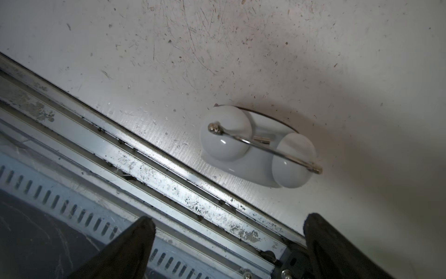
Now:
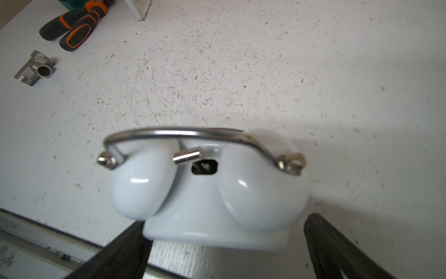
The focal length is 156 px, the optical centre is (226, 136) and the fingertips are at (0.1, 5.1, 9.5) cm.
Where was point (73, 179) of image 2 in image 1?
[99, 65]
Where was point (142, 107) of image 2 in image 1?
[175, 10]
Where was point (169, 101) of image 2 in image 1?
[207, 19]
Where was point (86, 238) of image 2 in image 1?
[121, 123]
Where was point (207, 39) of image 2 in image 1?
out of view
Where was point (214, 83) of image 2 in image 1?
[260, 22]
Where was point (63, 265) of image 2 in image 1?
[102, 135]
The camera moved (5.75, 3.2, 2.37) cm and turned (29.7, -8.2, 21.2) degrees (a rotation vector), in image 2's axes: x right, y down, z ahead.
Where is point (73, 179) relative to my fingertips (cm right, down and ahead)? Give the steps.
Match in image 1: (99, 65)
Lens distortion: small
With the camera's turn undone = (99, 65) rotated by (-29.7, 8.2, -21.2) degrees = (133, 192)
Shift in x = 133 - 73 = 60 px
Pixels from centre = 133 - 226 = -93 px
Depth = (focal length * move right - pixels from centre * move ahead) / shift = (156 * 5.75 - (-93) * 2.37) / 60 = (897 - (-220.41)) / 60 = 1117.41 / 60 = 18.6 cm
Right of the camera ~ -18.3 cm
Down from the camera ~ 4.8 cm
From the fingertips = (right, down, depth) - fingertips = (-18.3, 4.8, 18.6) - (0.1, 5.1, 9.5) = (-18.4, -0.3, 9.1) cm
Would the fingertips close on that exact spot? no
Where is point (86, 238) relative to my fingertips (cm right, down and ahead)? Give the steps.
Match in image 1: (121, 123)
Lens distortion: small
With the camera's turn undone = (121, 123) rotated by (-29.7, 8.2, -21.2) degrees = (155, 244)
Shift in x = 155 - 86 = 69 px
Pixels from centre = 155 - 226 = -71 px
Depth = (focal length * move right - pixels from centre * move ahead) / shift = (156 * 5.75 - (-71) * 2.37) / 69 = (897 - (-168.27)) / 69 = 1065.27 / 69 = 15.4 cm
Right of the camera ~ -13.8 cm
Down from the camera ~ 9.4 cm
From the fingertips = (right, down, depth) - fingertips = (-13.8, 9.4, 15.4) - (0.1, 5.1, 9.5) = (-13.9, 4.3, 5.9) cm
Would the fingertips close on that exact spot? no
